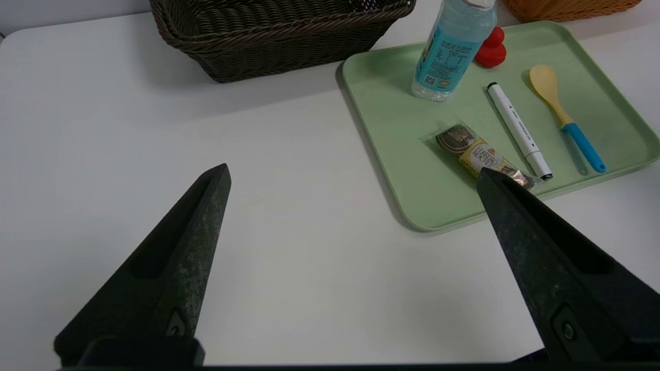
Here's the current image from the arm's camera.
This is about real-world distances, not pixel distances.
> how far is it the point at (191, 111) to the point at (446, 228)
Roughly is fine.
roughly 34 cm
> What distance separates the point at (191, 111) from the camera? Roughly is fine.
roughly 42 cm
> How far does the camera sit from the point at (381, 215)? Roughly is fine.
roughly 38 cm
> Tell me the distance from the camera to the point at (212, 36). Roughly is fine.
roughly 35 cm
